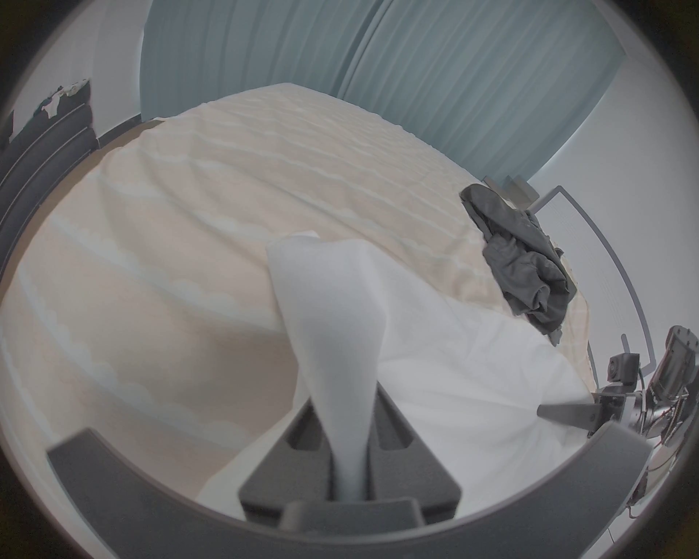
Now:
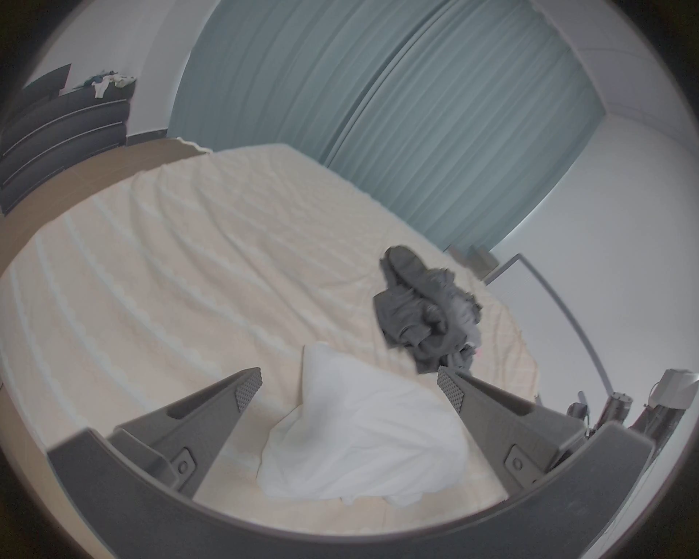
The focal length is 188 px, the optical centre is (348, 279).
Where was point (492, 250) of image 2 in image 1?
[529, 181]
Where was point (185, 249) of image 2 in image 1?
[238, 242]
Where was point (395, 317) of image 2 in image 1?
[516, 278]
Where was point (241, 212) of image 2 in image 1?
[296, 159]
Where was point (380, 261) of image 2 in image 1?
[463, 205]
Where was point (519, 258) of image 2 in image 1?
[560, 190]
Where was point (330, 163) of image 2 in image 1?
[343, 97]
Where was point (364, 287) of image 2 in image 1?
[475, 243]
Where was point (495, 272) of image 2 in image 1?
[536, 204]
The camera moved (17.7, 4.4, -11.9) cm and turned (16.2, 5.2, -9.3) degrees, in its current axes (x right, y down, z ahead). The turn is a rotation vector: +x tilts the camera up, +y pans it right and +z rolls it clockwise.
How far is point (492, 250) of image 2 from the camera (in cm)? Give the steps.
In image 1: (529, 181)
Lens distortion: too large to triangulate
Estimated depth ≈ 161.8 cm
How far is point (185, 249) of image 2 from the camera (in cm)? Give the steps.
In image 1: (238, 242)
Lens distortion: too large to triangulate
Estimated depth ≈ 25.7 cm
